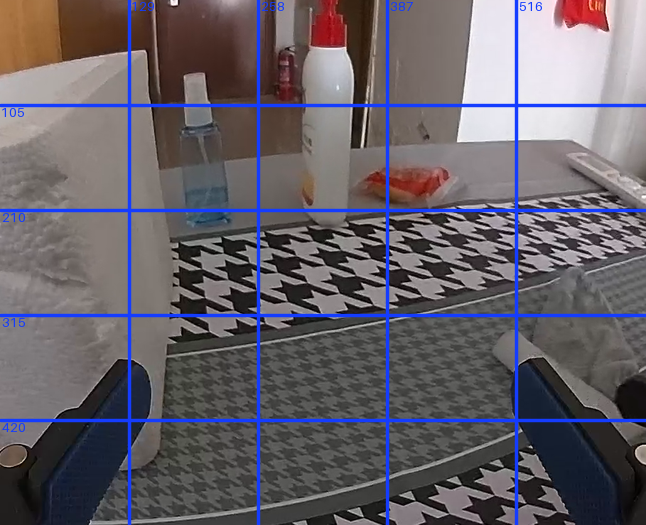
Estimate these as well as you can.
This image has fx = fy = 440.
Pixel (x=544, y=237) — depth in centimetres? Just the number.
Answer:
36.1
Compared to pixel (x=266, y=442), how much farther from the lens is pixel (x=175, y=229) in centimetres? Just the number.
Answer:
15.9
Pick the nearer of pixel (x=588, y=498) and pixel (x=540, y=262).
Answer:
pixel (x=588, y=498)
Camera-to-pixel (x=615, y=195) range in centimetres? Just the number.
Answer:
44.1
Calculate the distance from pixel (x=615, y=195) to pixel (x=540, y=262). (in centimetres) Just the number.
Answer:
22.3
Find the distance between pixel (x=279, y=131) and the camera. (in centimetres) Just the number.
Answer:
283.7
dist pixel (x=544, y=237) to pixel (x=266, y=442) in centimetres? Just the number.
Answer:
29.9
